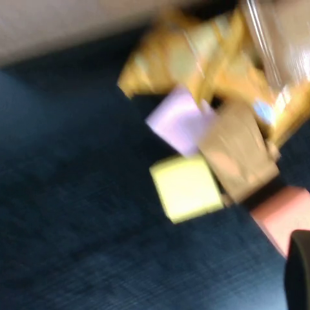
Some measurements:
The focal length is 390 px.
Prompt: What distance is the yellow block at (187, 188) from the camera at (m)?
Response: I'd say 0.242 meters.

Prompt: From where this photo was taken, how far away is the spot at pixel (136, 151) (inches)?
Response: 10.8 inches from the camera.

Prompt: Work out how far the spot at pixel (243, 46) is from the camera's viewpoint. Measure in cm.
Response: That's 23.4 centimeters.

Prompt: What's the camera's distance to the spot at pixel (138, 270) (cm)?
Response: Maybe 27.4 centimeters.

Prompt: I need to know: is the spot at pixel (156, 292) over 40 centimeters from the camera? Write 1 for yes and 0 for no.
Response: 0

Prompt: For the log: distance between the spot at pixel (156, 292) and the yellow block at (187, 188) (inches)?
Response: Straight line: 3.3 inches.

